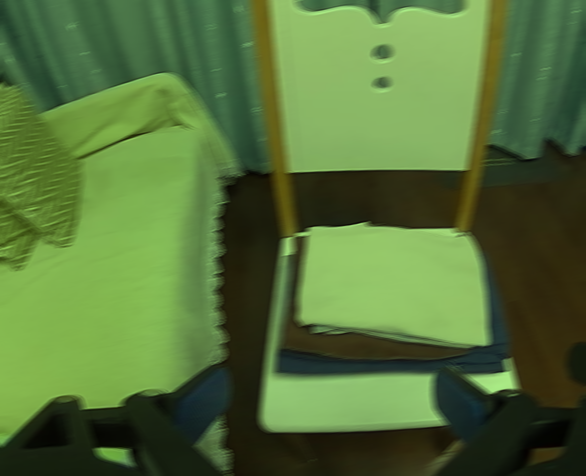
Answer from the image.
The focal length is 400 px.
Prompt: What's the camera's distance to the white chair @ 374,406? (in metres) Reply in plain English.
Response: The distance from the camera to the white chair @ 374,406 is 0.534m.

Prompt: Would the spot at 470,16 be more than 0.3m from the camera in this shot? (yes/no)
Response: yes

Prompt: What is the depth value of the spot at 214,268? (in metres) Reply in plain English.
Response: The spot at 214,268 is at a depth of 1.039m.

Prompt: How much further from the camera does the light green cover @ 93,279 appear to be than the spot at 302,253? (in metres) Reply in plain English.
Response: The additional distance from the camera to the light green cover @ 93,279, beyond the spot at 302,253, is 0.186m.

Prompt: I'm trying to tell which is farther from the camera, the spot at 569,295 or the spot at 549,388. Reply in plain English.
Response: Checking the spot at 569,295 against the spot at 549,388, the farther from the camera turns out to be the spot at 569,295.

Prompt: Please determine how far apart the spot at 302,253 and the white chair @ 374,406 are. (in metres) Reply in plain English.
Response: The spot at 302,253 and the white chair @ 374,406 sit about 0.253m from each other.

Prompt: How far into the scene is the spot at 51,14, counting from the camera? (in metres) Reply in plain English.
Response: The distance between the lens and the spot at 51,14 is 0.965m.

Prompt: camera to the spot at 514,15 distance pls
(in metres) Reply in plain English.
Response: Relative to the camera, the spot at 514,15 sits at a depth of 1.088m.

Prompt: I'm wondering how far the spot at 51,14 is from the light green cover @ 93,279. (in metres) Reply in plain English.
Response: Measured point to point, the light green cover @ 93,279 and the spot at 51,14 are 0.922m apart.

